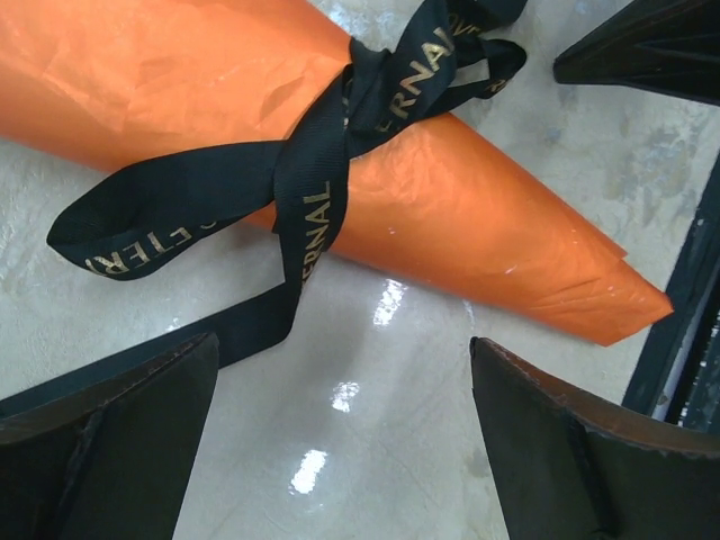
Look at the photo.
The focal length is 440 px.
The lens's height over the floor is 21.5 cm.
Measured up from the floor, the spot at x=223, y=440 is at 0.0 cm.
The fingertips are 6.8 cm off the floor.
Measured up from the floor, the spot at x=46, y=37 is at 6.7 cm.
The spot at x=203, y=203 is 5.7 cm above the floor.
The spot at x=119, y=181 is 5.1 cm above the floor.
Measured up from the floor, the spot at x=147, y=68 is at 6.6 cm.
